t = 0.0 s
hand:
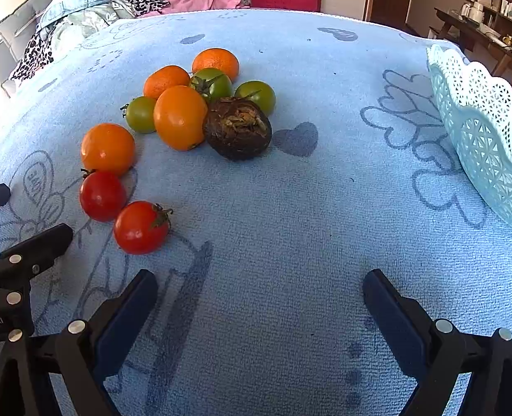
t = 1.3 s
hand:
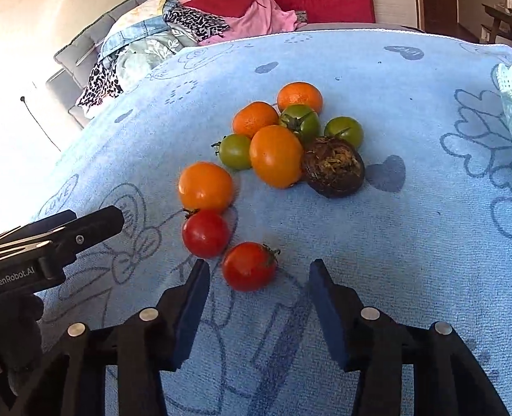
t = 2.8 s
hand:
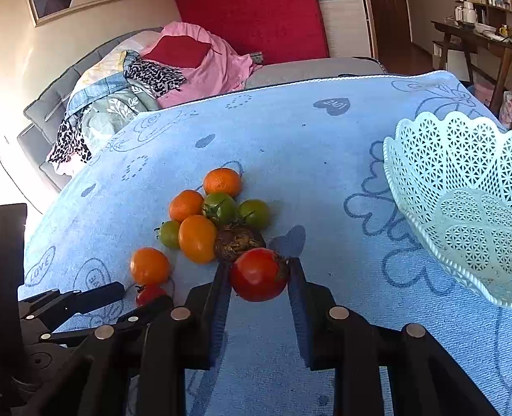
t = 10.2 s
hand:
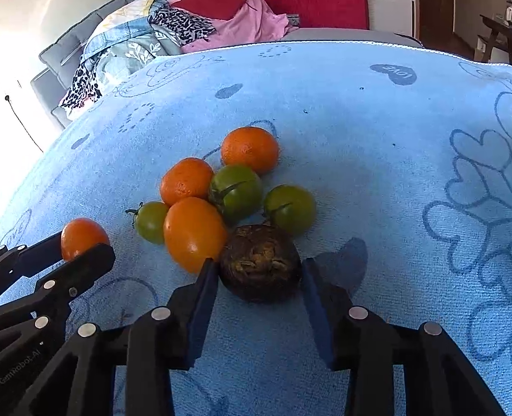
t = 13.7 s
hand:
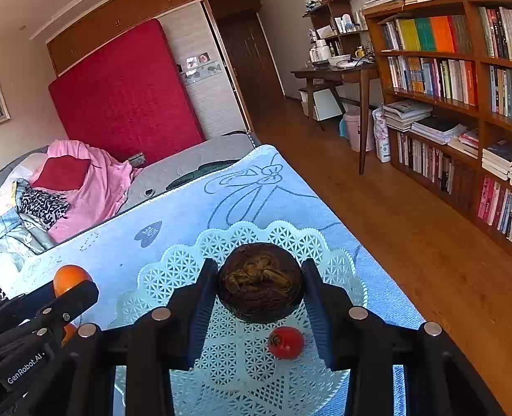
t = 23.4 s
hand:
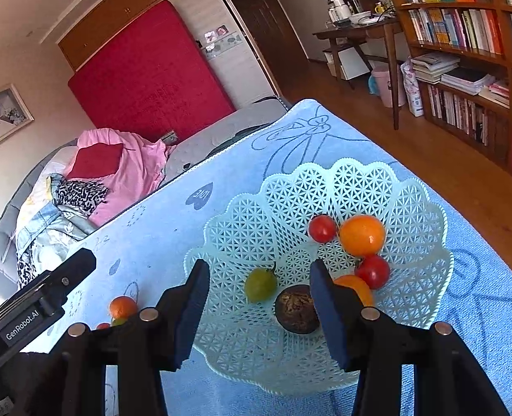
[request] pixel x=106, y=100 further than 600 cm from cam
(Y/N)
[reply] N.
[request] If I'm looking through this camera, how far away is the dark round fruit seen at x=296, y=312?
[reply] About 18 cm.
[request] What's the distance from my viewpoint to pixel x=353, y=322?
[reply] About 7 cm.
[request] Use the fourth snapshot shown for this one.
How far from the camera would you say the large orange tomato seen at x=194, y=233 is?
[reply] About 13 cm.
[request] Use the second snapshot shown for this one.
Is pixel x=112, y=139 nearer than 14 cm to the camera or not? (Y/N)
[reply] N.
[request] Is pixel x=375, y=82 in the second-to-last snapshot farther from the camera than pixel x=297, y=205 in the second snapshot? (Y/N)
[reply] Y.
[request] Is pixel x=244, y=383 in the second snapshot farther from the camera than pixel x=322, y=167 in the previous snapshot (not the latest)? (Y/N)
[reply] N.
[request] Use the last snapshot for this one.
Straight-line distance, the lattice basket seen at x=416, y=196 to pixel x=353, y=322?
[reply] About 15 cm.
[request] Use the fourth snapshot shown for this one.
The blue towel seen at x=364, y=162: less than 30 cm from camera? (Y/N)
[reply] Y.
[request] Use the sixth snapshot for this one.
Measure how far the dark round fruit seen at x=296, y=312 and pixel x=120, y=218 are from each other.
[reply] About 57 cm.
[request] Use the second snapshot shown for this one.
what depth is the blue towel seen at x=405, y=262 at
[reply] About 12 cm.
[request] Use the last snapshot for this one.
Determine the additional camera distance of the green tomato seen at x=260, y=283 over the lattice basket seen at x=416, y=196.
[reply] About 4 cm.
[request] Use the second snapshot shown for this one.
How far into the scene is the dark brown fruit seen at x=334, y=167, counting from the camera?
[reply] About 14 cm.
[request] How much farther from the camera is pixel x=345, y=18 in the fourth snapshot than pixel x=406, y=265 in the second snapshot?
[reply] 198 cm.
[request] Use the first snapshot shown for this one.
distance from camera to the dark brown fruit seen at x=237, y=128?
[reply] About 14 cm.
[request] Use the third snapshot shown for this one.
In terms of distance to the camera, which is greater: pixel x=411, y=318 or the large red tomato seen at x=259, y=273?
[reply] Pixel x=411, y=318.
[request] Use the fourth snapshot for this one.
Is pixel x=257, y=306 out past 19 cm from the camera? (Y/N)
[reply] N.
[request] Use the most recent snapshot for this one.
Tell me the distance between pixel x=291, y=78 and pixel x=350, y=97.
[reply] About 204 cm.
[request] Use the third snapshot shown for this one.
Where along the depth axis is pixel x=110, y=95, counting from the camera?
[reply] About 99 cm.
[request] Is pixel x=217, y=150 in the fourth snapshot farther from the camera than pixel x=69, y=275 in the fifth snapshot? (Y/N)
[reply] Y.
